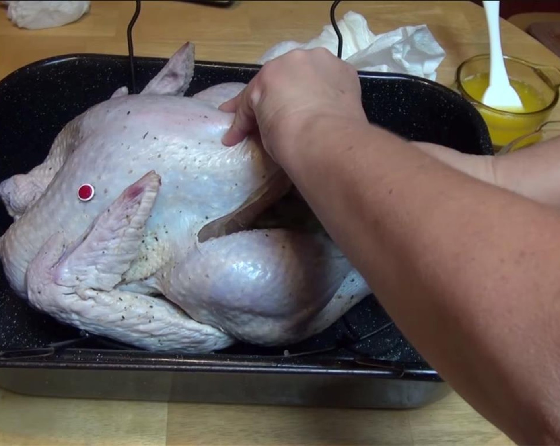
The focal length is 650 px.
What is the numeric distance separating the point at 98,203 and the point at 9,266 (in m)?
0.13

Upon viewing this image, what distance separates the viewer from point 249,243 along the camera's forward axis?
2.19 feet

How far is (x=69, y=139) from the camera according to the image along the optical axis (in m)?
0.74

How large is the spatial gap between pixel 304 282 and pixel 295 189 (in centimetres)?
12

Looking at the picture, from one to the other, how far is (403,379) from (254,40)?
77cm

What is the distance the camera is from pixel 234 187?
685mm

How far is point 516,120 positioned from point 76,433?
2.46 feet

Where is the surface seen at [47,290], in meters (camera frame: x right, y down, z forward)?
(-0.23, 0.07, 0.65)

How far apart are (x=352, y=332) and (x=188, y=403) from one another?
0.21m

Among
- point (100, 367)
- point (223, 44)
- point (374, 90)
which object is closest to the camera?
point (100, 367)

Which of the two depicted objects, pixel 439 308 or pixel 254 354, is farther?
pixel 254 354

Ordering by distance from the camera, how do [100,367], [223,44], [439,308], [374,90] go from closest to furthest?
[439,308]
[100,367]
[374,90]
[223,44]

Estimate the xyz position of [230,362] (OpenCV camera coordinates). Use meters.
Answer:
(-0.04, 0.13, 0.59)

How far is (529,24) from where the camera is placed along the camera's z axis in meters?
1.20

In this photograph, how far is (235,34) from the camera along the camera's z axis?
119cm

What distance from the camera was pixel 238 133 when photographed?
684 mm

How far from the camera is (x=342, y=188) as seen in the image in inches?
19.4

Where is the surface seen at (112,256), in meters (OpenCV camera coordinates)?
(-0.17, 0.03, 0.65)

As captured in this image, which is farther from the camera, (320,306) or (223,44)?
(223,44)

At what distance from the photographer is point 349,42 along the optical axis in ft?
3.62

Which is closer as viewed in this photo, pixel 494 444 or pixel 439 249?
pixel 439 249

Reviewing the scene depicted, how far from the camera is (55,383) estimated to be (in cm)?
66

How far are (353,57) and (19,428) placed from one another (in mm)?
712
